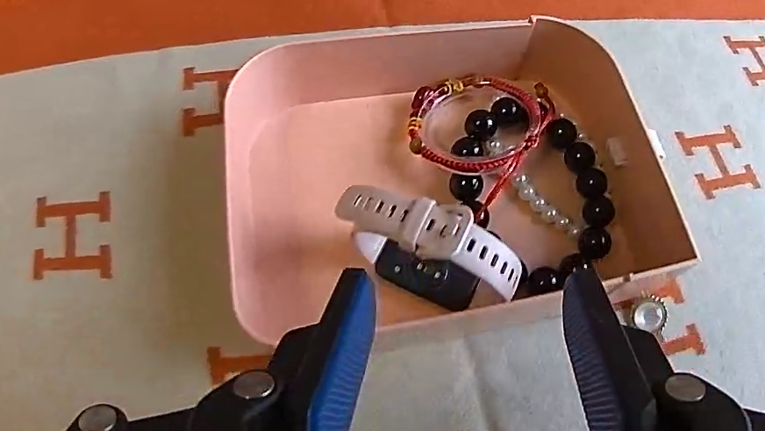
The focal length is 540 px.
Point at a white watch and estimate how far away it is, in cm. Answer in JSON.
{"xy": [428, 228], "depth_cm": 18.5}
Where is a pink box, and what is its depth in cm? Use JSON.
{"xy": [316, 113], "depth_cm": 26.2}
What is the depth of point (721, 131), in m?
0.306
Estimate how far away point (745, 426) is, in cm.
6.4
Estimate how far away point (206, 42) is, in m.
0.275
